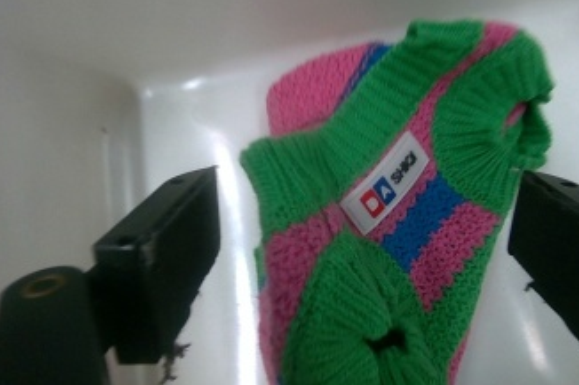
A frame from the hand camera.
Prompt: So how long's the knitted sock at pixel (x=311, y=89) (inches)? Tell me briefly.
Response: Approximately 2 inches.

Prompt: How far is the knitted sock at pixel (x=311, y=89) from where the picture was taken (inches)? Answer in a sentence.
Response: The camera is 6 inches from the knitted sock at pixel (x=311, y=89).

